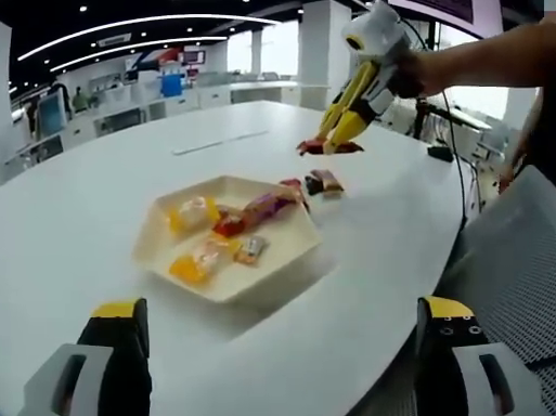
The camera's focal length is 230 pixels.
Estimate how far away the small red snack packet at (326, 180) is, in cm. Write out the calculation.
Actual size ≈ 5.3 cm
Opposite edges: (320, 170), (336, 196)
Apparent size = √((336 − 320)² + (196 − 170)²) = 31 px
Distance from the camera = focal length × actual size / apparent size = 230 × 5.3 / 31 = 39.3 cm
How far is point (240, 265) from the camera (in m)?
0.23
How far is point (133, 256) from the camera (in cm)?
19.9
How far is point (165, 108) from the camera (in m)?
2.05
